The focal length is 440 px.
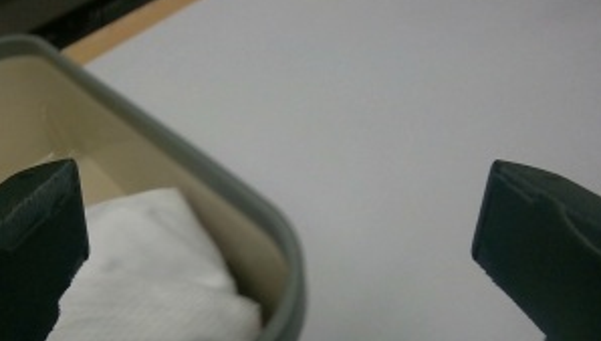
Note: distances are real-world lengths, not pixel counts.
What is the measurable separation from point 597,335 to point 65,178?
0.09 meters

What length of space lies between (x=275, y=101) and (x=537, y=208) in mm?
263

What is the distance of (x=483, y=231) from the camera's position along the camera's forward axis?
91 millimetres

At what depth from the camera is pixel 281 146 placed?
29.2 centimetres

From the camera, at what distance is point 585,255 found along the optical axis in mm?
70

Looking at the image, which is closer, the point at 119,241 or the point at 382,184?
the point at 119,241

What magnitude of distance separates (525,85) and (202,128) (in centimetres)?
22.2

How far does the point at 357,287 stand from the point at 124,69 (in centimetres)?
29.8

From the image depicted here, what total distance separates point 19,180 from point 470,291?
19.3 centimetres

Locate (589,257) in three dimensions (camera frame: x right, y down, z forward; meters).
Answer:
(0.042, 0.013, 0.069)

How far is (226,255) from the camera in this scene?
0.573 feet

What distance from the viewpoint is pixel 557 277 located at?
7.4 centimetres

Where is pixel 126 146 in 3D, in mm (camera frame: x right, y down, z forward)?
(-86, -12, 208)

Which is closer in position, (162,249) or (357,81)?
(162,249)

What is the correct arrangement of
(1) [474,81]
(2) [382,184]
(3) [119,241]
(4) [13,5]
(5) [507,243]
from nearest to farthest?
(5) [507,243] → (3) [119,241] → (2) [382,184] → (1) [474,81] → (4) [13,5]

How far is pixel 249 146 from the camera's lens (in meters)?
0.29

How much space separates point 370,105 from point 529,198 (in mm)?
239

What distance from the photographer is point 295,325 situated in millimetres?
118

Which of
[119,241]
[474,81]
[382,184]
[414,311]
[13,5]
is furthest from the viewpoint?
[13,5]

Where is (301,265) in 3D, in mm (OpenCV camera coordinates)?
(0, 27, 125)

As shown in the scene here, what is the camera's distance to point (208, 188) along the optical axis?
158mm

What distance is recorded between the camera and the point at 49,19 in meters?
1.60
